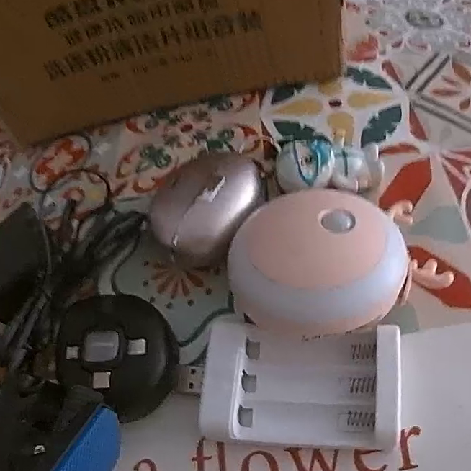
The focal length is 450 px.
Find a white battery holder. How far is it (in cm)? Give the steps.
Position in the image: (269, 387)
Opposite edges: (203, 381), (401, 388)
Apparent size = sqrt((401 - 203)^2 + (388 - 381)^2) = 198 px
Real size: about 7.3 cm
Depth = focal length * real size / apparent size = 450 * 7.3 / 198 = 16.6 cm
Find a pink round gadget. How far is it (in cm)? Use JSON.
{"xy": [321, 261], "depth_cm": 16.0}
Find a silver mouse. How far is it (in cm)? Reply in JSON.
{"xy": [205, 199], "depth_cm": 18.6}
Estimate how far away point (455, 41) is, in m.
0.281
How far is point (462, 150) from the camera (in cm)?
22.5
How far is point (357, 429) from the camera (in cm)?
15.8
